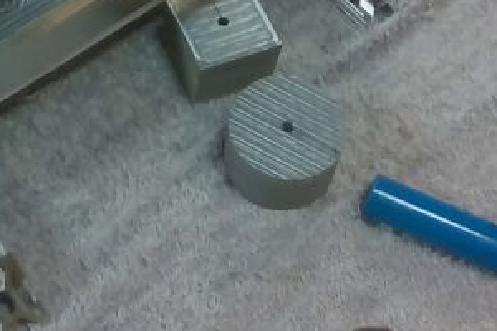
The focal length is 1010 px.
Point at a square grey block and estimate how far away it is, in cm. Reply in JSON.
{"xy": [221, 37], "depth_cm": 41.8}
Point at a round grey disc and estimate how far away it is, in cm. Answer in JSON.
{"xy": [284, 141], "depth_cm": 39.5}
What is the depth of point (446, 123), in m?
0.435
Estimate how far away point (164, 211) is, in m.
0.405
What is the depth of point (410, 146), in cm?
42.8
